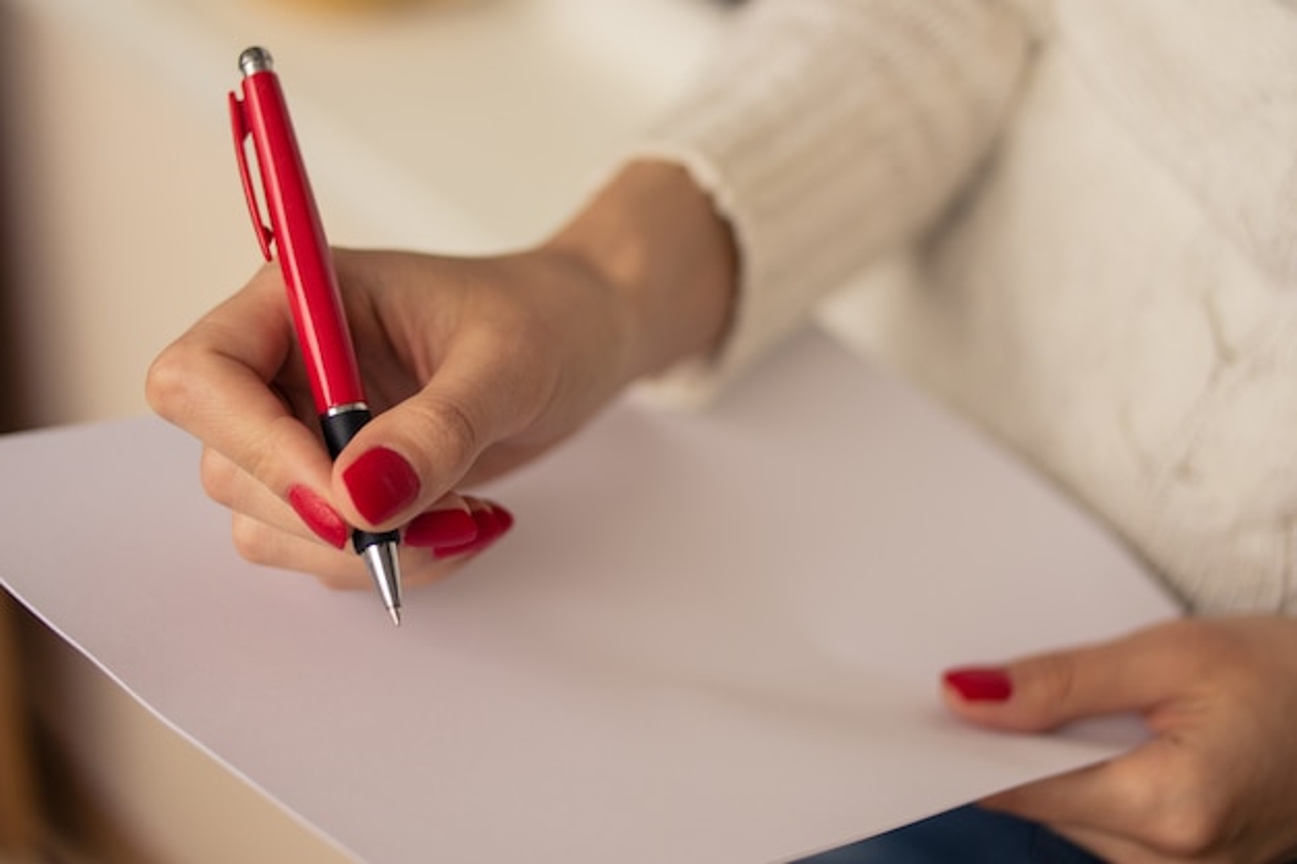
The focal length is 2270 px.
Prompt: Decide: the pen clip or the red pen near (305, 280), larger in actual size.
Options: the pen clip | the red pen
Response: the red pen

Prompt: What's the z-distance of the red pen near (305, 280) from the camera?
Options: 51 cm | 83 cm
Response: 51 cm

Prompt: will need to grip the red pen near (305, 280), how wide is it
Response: 1 cm.

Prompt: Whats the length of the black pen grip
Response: 3 cm.

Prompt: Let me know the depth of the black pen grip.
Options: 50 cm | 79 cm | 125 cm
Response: 50 cm

